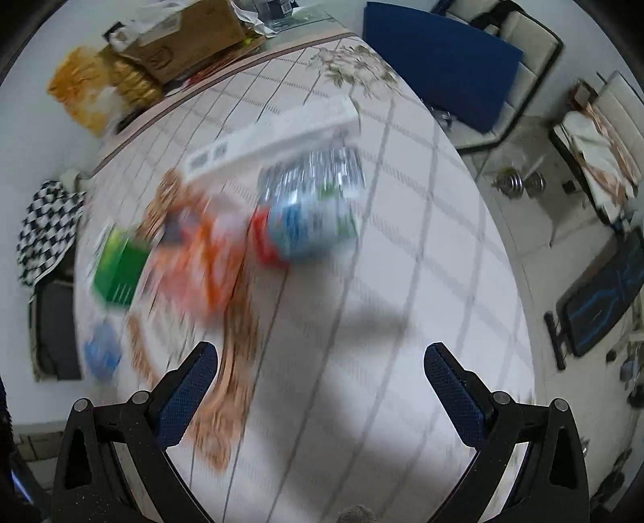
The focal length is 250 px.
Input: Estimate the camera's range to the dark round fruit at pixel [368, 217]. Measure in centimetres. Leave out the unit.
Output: dark round fruit not visible
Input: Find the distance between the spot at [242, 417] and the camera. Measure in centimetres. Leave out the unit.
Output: 21.4
